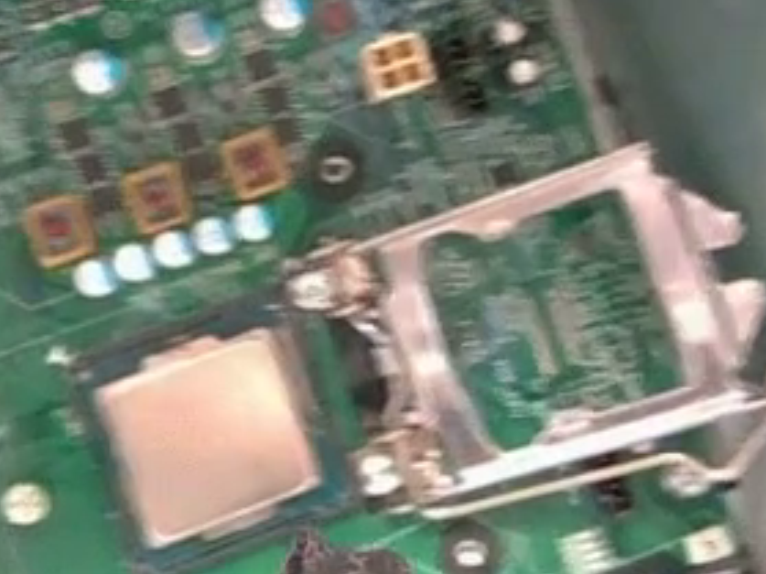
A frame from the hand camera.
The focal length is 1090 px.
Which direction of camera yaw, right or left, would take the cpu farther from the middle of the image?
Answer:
right
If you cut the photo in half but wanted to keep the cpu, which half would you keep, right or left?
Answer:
left
